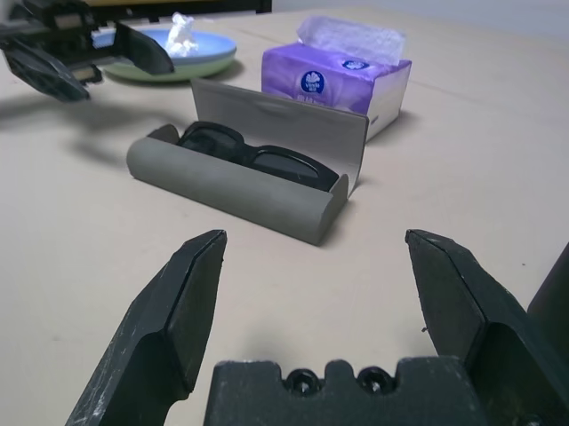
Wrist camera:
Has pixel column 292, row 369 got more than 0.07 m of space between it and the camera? Yes
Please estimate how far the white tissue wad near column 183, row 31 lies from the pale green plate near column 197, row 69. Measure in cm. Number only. 8.9
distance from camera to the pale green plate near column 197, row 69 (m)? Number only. 0.430
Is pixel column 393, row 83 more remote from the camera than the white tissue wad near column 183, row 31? No
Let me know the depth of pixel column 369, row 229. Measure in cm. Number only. 22.8
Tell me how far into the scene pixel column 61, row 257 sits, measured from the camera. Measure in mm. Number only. 191
